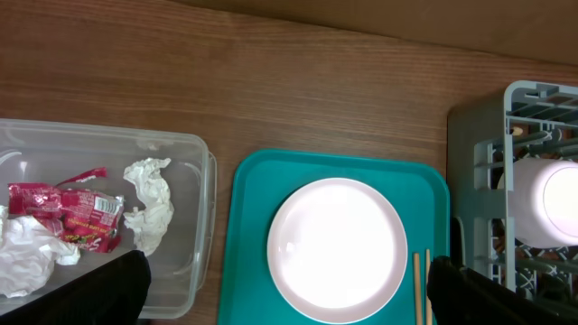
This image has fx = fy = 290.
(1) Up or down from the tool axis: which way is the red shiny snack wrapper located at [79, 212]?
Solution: down
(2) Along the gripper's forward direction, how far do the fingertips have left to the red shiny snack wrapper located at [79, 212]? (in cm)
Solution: approximately 22.9 cm
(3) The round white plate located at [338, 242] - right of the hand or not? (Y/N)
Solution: Y
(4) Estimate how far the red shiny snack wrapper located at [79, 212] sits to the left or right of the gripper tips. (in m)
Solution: 0.264 m to the left
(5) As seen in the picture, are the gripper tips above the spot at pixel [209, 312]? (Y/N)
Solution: Y
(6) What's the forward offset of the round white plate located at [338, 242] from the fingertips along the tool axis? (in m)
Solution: approximately 0.242 m
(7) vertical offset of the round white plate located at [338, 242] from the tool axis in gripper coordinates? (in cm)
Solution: 20.2 cm down
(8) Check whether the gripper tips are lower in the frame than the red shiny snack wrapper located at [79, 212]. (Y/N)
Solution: Y
